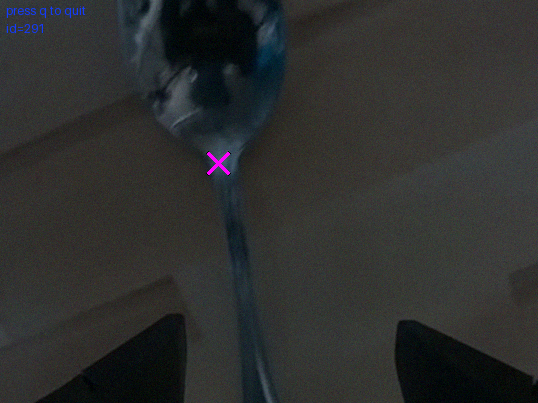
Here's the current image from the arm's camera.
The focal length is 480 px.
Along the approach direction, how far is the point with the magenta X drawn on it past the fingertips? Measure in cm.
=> 3.9 cm
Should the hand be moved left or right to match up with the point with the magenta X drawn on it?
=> left
